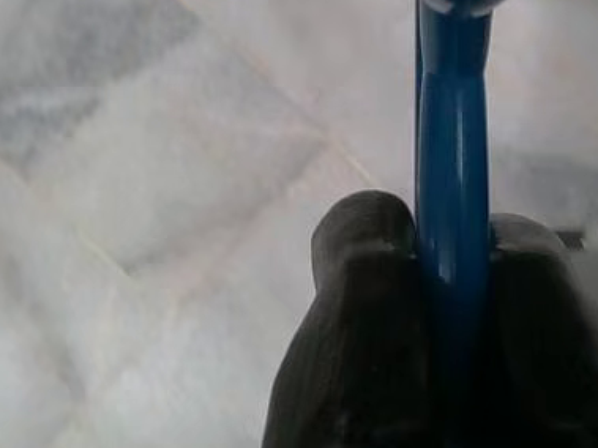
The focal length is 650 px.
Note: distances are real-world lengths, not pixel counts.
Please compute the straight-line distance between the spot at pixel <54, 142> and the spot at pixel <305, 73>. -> 27.3 cm
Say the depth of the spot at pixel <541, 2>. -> 59.2 cm
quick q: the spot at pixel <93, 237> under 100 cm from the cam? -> Yes
